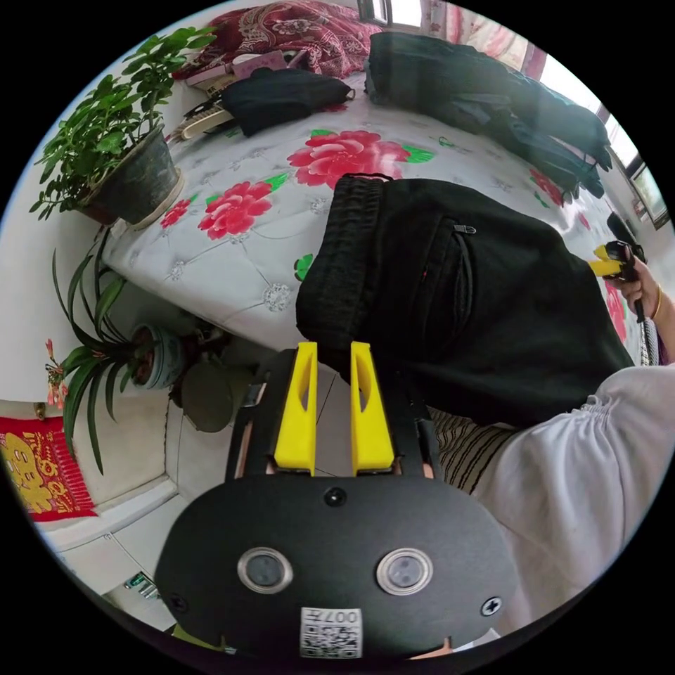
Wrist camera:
Prompt: Find the distance between point [390, 167] and the camera. Use cm. Leave out the unit.
Response: 23.4

Prompt: Do you think point [209, 479] or point [212, 235] is closer to the camera?
Response: point [212, 235]

Prompt: If you stretched a string from point [209, 479] straight to point [290, 199], how long would it be? Use cm. Leave out the unit.
Response: 165.2

Prompt: If I'm looking through this camera, how far away is point [290, 199]? Use cm. Leave out the unit.
Response: 23.7

Prompt: How far away from the viewer does point [216, 439] sit? Use cm. Leave out the unit.
Response: 105.2

